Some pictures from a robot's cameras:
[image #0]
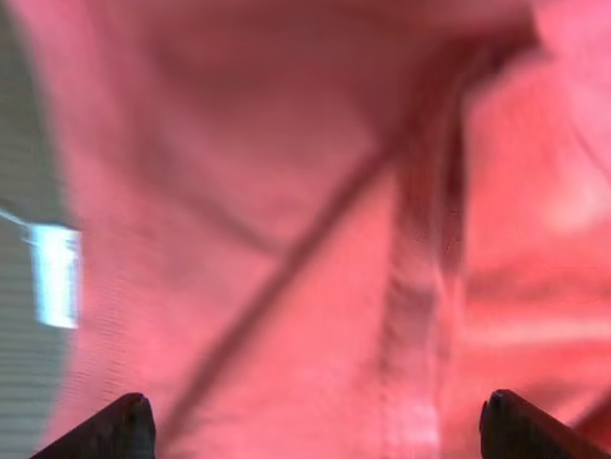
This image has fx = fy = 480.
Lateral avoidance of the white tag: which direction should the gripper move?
right
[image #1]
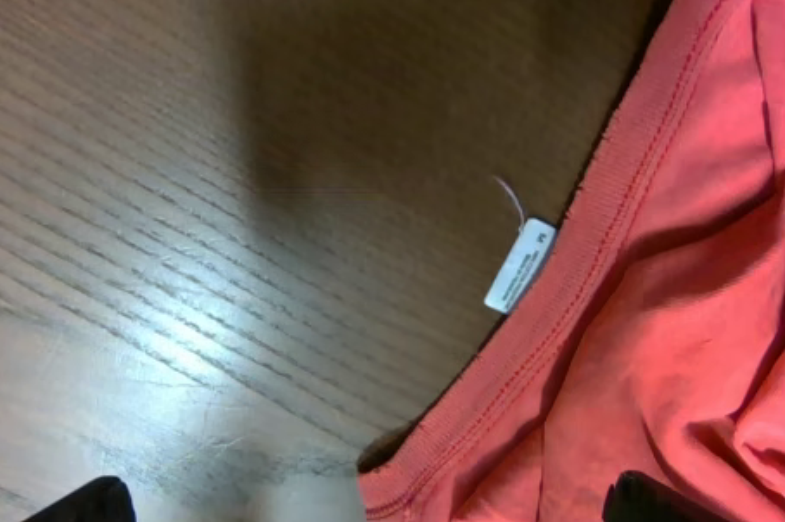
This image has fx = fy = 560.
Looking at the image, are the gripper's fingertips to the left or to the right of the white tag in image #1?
left
